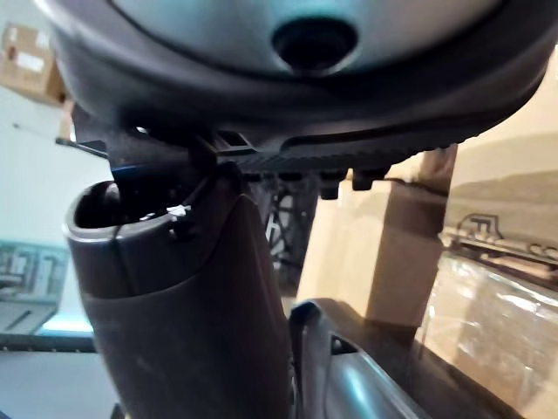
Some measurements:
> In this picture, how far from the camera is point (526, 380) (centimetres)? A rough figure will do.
around 11 centimetres
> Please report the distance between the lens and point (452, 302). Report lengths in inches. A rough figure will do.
around 6 inches
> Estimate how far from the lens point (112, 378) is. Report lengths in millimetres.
around 64 millimetres
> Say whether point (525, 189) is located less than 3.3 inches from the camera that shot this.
no
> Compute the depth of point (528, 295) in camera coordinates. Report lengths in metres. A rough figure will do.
around 0.12 metres
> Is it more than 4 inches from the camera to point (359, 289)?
yes
